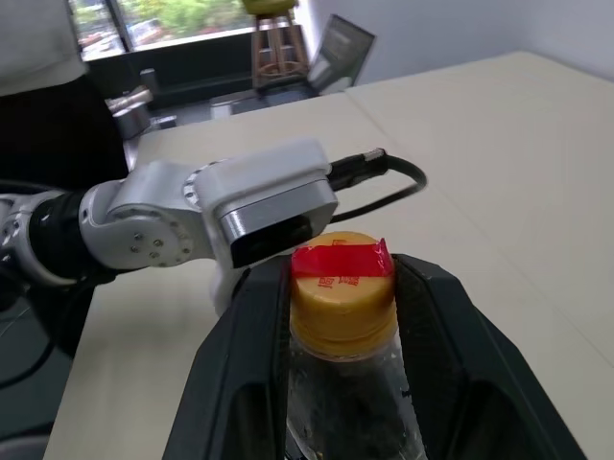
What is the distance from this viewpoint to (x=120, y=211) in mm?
208

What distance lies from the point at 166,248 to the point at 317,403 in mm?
145

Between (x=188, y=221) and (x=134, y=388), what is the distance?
0.535 ft

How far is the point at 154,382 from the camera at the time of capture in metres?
0.29

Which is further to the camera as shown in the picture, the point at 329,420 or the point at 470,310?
the point at 329,420

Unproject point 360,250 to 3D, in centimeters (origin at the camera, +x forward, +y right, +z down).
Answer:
(9.7, 1.5, 0.6)

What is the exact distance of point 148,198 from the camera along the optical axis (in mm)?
205

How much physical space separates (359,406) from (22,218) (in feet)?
0.78

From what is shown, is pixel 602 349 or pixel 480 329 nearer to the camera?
pixel 480 329

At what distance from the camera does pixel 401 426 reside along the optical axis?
103 mm

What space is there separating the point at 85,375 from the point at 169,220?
0.18 meters

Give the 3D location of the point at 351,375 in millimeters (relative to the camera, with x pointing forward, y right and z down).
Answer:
(98, 13, 38)

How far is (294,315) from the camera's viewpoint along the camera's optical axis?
0.315ft

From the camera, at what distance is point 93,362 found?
1.010 ft

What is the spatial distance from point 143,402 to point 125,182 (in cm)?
16.4

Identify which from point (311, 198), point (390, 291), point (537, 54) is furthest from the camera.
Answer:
point (537, 54)

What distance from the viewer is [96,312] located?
13.78 inches

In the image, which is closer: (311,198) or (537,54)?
(311,198)

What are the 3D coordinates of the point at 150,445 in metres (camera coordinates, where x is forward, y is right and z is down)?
(0.251, -0.101, 0.145)

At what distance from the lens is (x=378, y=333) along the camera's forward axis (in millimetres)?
92

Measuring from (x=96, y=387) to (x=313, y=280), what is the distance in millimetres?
279

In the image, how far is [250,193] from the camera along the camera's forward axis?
13.1 cm

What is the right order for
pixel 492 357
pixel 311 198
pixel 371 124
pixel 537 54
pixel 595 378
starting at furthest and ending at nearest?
1. pixel 537 54
2. pixel 371 124
3. pixel 595 378
4. pixel 311 198
5. pixel 492 357
